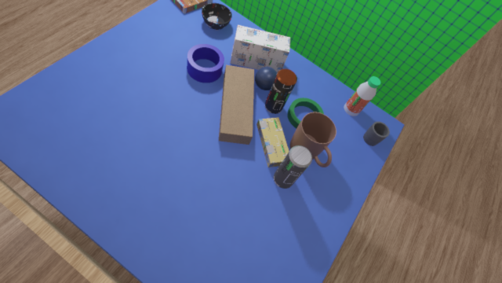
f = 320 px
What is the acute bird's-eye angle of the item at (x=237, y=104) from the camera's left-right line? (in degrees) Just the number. 89
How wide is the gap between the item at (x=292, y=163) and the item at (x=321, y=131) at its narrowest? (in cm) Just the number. 5
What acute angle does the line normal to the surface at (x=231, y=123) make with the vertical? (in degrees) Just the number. 0
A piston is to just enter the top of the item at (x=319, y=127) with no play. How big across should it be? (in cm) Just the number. 9
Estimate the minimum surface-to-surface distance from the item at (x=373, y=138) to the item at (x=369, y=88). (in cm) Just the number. 6
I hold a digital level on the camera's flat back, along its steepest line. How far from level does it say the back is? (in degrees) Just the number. 32
